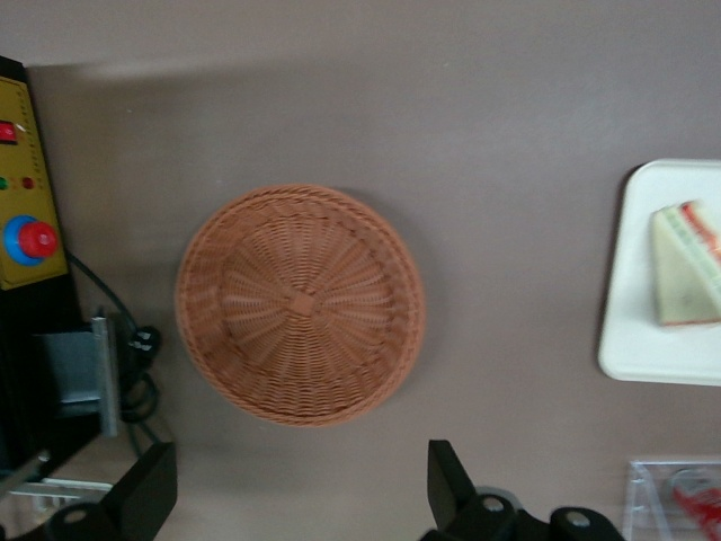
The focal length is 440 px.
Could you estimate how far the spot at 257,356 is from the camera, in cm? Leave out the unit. 56.2
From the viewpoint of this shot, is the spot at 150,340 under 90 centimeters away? Yes
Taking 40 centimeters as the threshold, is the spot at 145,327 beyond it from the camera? Yes
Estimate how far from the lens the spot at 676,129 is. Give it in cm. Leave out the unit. 48.3
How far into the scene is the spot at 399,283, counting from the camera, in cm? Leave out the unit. 50.1
